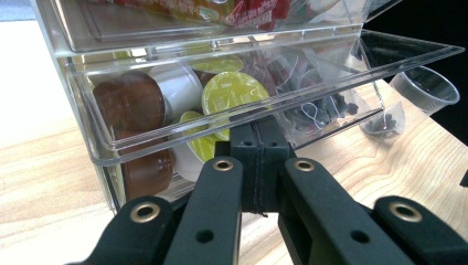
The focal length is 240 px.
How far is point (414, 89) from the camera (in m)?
0.26
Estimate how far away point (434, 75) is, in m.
0.29
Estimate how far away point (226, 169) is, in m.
0.08
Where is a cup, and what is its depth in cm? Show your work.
Location: (174, 76)
Opposite edges: (163, 94), (198, 79)
Apparent size = √((198 − 163)² + (94 − 79)²) = 38 px
True size ≈ 2.8 cm
Distance = focal length × true size ÷ apparent size = 240 × 2.8 ÷ 38 = 17.7 cm
